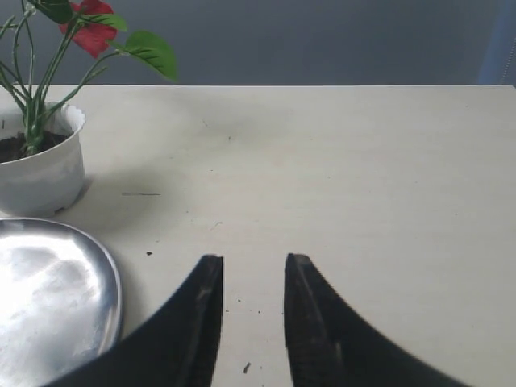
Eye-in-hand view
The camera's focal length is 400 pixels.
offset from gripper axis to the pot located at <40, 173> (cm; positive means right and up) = [-19.6, -5.4]
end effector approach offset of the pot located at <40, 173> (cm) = 24.8
